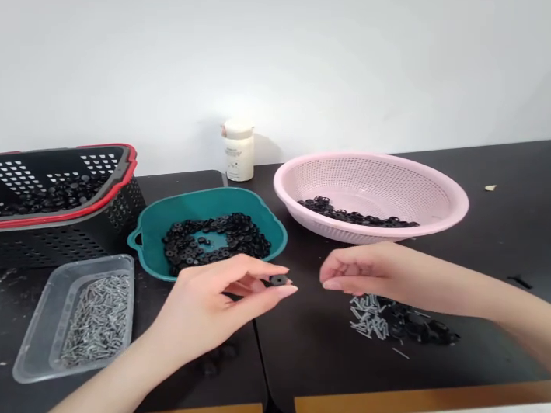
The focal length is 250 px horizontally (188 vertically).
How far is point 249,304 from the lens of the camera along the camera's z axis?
0.632 feet

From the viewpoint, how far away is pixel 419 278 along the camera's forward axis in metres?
0.228

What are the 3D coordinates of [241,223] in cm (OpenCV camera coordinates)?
(-6.4, 4.1, 45.5)

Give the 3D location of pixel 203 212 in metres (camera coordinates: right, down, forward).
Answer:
(-0.140, 0.016, 0.463)

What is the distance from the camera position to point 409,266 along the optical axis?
0.768 ft

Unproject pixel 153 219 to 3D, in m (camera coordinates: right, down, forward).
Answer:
(-0.208, 0.030, 0.392)

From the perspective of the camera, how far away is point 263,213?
1.396 ft

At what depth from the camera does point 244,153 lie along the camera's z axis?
0.540m

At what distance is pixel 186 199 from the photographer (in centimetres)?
43.7

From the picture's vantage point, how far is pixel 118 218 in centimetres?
34.8

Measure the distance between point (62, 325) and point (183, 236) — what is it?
0.233m

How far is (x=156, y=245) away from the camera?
37.7 cm

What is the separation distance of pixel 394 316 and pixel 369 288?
0.485 ft

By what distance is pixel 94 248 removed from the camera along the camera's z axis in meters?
0.341

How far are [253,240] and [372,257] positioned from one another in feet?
0.676
